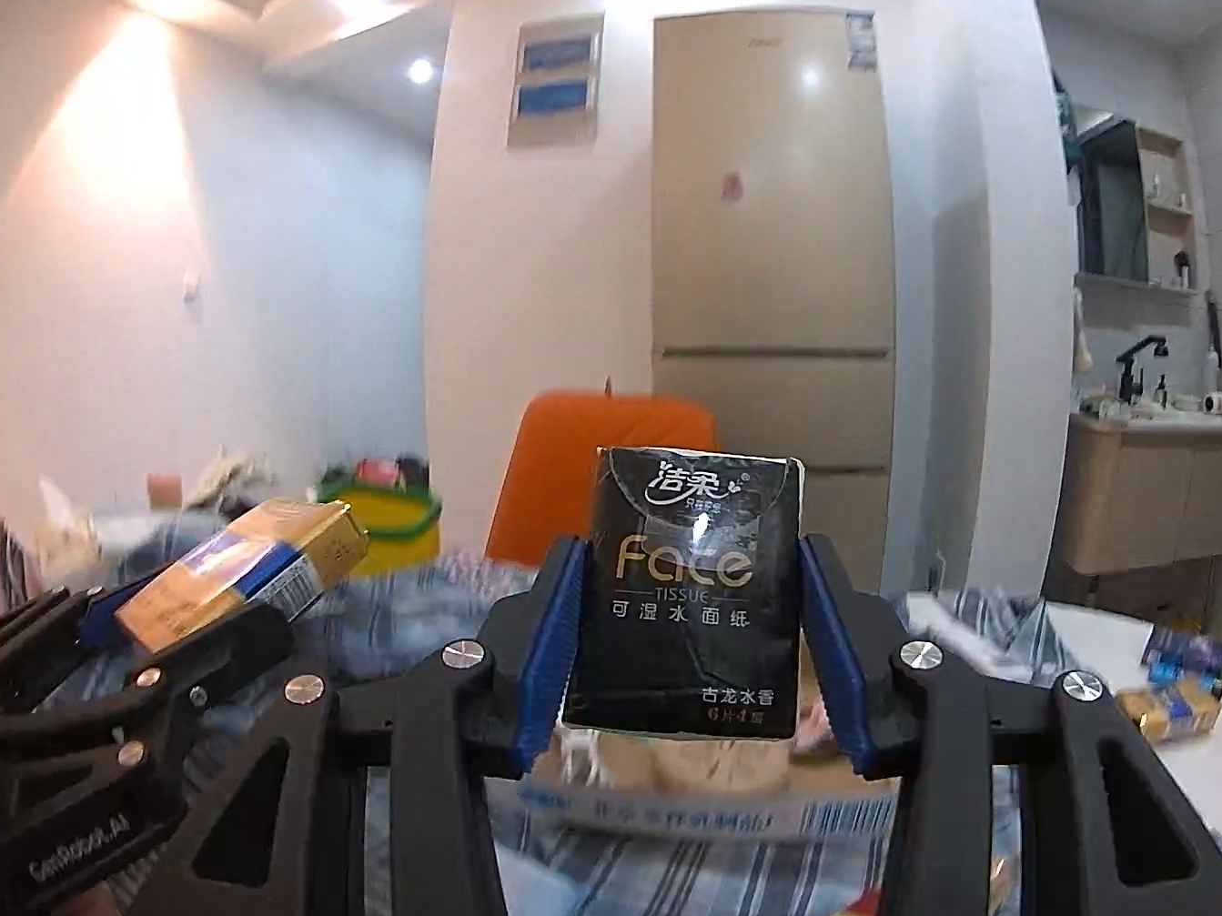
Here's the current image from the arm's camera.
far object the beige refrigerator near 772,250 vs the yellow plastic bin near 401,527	the beige refrigerator
